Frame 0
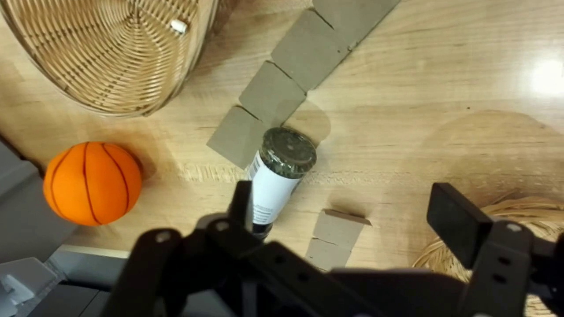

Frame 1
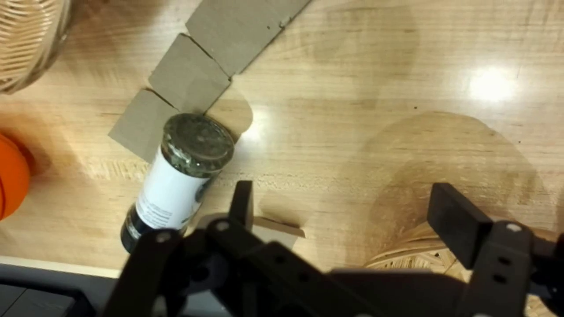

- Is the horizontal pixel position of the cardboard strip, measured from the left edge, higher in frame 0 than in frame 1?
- yes
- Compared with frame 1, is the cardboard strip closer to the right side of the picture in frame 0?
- yes
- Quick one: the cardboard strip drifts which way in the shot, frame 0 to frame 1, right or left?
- left
